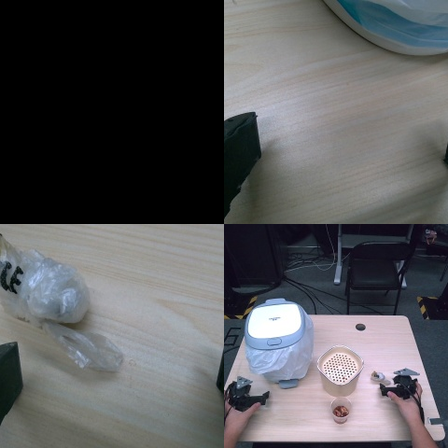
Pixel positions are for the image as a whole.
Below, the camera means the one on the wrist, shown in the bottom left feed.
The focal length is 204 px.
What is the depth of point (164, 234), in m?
0.146
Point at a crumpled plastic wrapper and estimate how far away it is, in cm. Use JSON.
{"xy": [43, 289], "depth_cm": 8.6}
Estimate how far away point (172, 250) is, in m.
0.139
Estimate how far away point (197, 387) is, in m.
0.096
